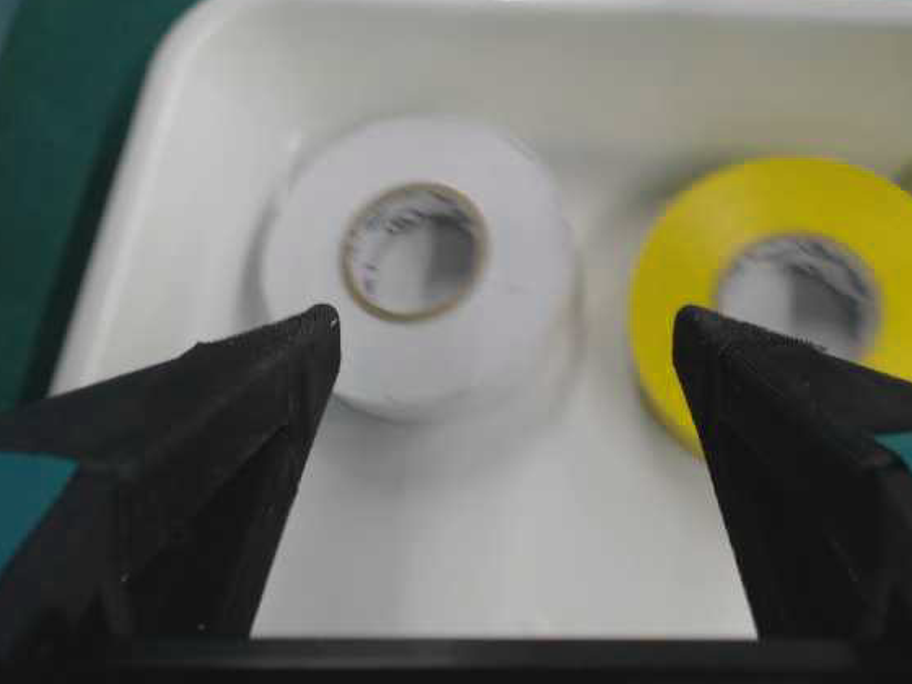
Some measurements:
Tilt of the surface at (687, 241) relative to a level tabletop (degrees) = 2
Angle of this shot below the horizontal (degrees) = 72
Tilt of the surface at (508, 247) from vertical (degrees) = 87
